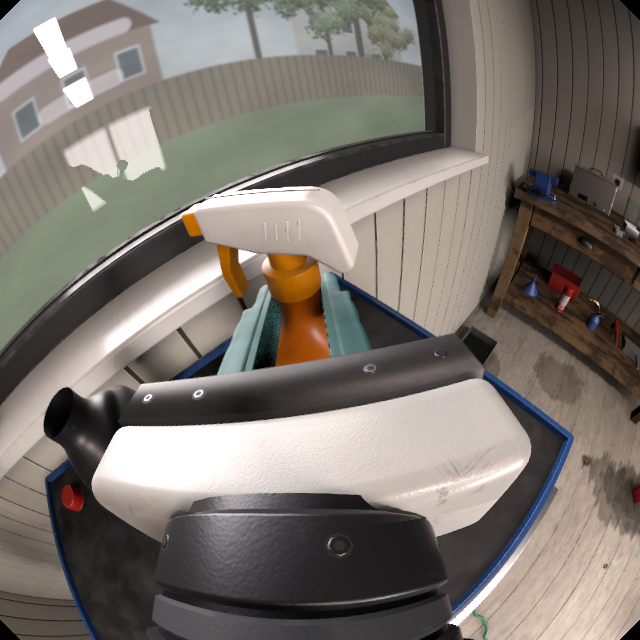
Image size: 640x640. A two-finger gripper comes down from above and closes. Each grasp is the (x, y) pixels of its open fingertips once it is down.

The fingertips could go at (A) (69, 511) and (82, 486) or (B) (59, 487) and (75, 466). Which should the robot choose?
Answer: A

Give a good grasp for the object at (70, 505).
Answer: [[73, 516], [77, 482]]

